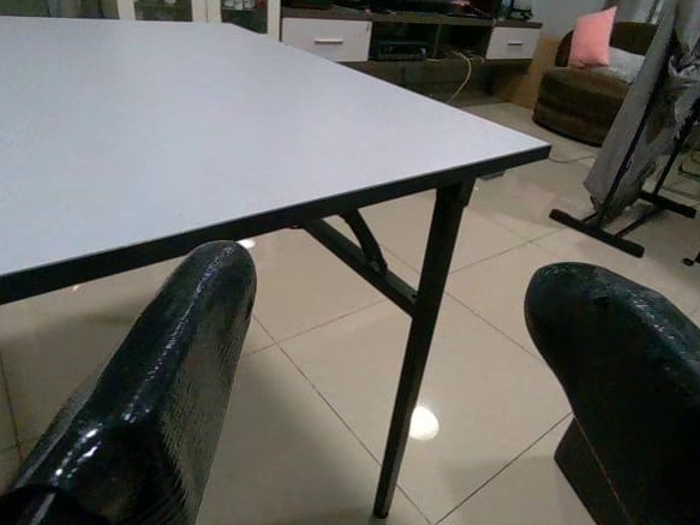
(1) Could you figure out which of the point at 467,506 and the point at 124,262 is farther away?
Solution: point at 467,506
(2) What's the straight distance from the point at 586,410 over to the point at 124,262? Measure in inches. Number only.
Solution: 10.0
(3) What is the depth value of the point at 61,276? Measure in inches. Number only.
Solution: 10.0
